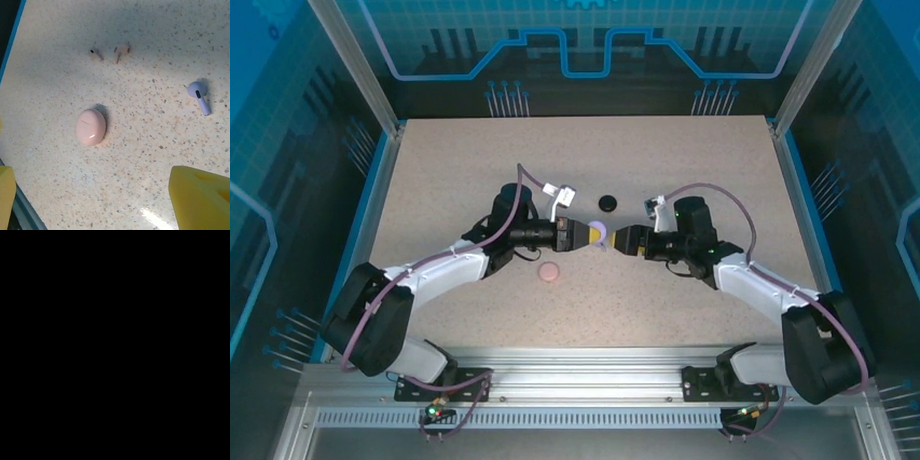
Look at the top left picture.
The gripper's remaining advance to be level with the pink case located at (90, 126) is 17.6 cm.
